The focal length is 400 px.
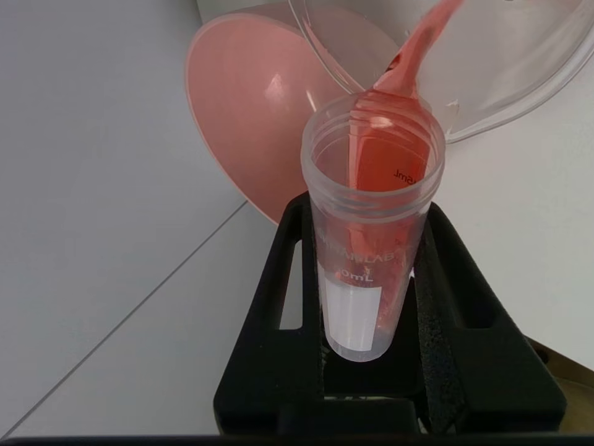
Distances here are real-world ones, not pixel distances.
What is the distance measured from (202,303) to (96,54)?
0.285 m

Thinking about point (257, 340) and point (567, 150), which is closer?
point (257, 340)

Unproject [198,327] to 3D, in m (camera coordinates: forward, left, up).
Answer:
(0.476, 0.113, -0.122)

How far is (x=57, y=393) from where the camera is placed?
345 mm

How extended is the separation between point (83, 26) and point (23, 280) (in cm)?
16.9

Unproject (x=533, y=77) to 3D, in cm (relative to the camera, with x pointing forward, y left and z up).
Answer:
(18.3, -11.5, 7.1)

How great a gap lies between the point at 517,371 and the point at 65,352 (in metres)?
0.358

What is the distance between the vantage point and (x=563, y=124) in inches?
7.41

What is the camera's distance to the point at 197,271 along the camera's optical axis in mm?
432

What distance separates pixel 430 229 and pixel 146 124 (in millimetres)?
258

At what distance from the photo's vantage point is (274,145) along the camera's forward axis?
28.4 centimetres

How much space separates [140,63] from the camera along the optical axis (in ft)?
0.920

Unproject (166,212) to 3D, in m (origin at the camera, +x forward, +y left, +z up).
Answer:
(0.360, 0.113, 0.009)

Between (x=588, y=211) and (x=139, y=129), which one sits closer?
(x=588, y=211)

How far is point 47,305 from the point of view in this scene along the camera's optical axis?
30.4cm

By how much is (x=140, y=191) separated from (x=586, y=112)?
30.2 centimetres

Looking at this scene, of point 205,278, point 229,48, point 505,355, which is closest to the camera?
point 505,355

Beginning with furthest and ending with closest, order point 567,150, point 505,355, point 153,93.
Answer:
1. point 153,93
2. point 567,150
3. point 505,355

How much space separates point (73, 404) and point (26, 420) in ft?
0.121

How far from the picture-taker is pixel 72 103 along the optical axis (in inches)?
10.09

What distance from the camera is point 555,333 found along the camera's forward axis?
0.977 feet

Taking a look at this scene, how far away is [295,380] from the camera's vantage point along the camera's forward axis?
70mm

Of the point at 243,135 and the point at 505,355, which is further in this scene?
the point at 243,135
